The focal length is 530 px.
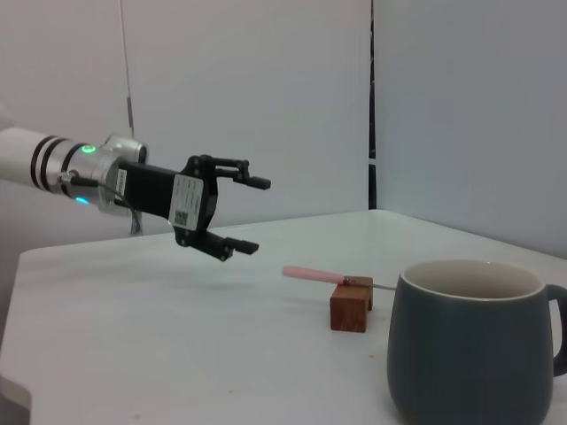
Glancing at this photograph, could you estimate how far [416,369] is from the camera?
29.5 centimetres

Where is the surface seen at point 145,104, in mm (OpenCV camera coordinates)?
(-214, -164, 803)

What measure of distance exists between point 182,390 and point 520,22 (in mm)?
581

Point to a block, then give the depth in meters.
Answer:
[352, 305], 0.444 meters

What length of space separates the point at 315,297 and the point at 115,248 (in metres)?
0.345

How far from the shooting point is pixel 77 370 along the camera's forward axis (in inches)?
15.55

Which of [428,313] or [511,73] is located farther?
[511,73]

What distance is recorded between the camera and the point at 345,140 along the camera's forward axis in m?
0.937

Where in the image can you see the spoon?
[323,277]

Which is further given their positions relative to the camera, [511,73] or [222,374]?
[511,73]

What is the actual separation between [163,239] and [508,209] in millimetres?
486

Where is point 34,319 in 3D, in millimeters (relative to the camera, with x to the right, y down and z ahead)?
(-233, 97, 496)

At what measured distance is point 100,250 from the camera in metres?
0.742

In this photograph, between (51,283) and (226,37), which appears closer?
(51,283)

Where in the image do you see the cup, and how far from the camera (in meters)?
(476, 340), 0.276 meters

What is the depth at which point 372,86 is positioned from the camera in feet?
3.084

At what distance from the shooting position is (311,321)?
476mm

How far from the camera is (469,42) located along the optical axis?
73.8 cm

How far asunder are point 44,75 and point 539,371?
28.07 inches

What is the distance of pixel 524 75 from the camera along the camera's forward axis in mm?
668
